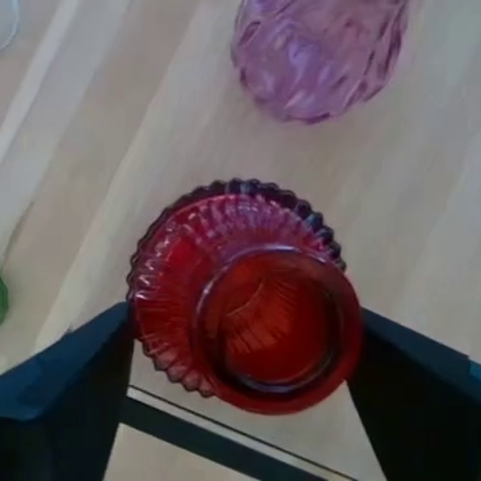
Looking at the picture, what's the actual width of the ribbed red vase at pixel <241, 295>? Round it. 0.05 m
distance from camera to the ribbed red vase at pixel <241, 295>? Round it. 0.09 m
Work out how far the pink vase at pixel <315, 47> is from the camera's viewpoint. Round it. 0.15 m
